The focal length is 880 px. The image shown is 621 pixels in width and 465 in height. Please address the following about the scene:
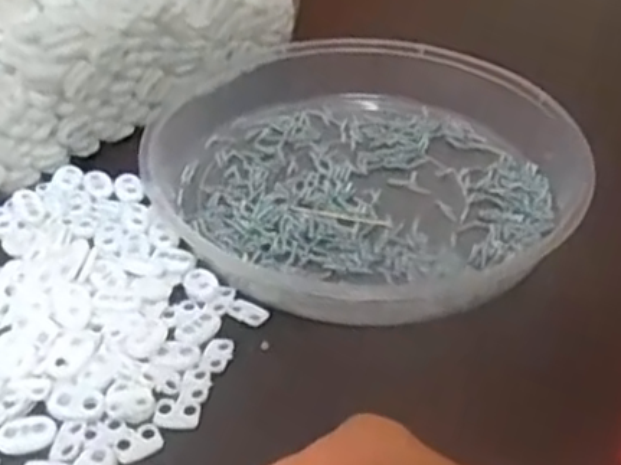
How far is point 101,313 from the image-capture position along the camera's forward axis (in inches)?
15.91

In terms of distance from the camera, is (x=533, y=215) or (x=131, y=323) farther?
(x=533, y=215)

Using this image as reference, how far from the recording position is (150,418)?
14.50 inches

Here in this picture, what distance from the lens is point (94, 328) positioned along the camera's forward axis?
1.311 ft

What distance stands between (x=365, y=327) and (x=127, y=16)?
0.701 ft

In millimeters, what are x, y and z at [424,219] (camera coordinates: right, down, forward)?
(61, -7, 470)

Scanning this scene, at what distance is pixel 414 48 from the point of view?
55.8 centimetres

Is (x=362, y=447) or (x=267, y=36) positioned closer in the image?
(x=362, y=447)

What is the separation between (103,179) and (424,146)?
188 mm

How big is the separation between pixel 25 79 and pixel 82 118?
4.4cm

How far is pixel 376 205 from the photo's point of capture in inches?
18.86

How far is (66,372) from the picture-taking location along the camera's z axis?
1.246 feet

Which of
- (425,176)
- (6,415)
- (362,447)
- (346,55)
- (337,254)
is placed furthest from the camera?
(346,55)

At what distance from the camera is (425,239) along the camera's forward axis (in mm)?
456

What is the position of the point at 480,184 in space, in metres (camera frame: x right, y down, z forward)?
(0.097, -0.027, 0.499)

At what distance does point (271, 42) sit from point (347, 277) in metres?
0.227

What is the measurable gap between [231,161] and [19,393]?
0.191 metres

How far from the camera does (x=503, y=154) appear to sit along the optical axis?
0.521 m

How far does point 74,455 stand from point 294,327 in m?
0.110

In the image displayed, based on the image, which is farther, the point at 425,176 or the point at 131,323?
the point at 425,176

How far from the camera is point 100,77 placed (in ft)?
1.576

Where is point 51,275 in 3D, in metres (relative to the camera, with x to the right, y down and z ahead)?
(-0.119, 0.019, 0.418)

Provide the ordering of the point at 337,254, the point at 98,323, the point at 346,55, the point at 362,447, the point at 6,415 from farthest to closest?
1. the point at 346,55
2. the point at 337,254
3. the point at 98,323
4. the point at 6,415
5. the point at 362,447
